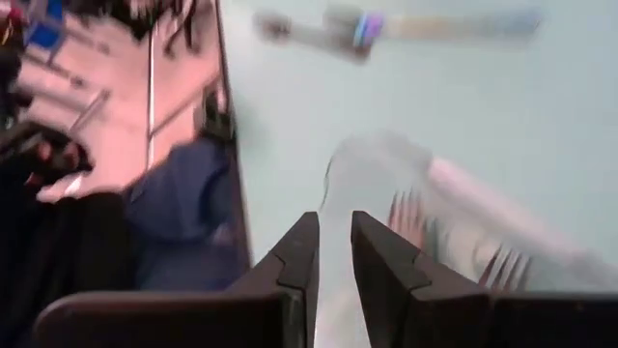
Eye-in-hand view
[request] Which is farther away in this picture, the surface at column 369, row 137 or the surface at column 489, row 135?
[reply] The surface at column 369, row 137.
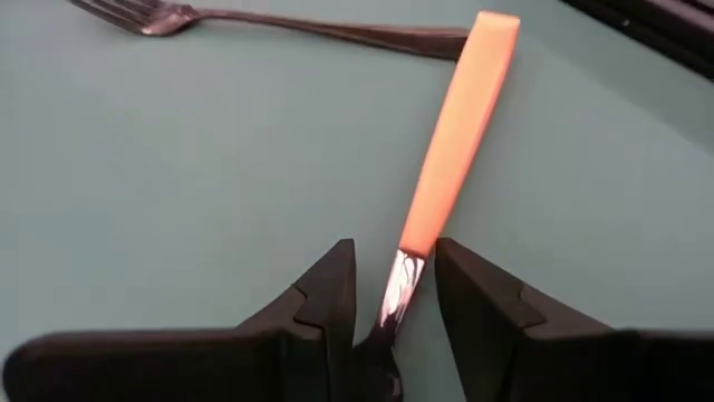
[request] Which is farther away in this picture, the surface at column 479, row 259 or the surface at column 224, row 188?
[reply] The surface at column 224, row 188.
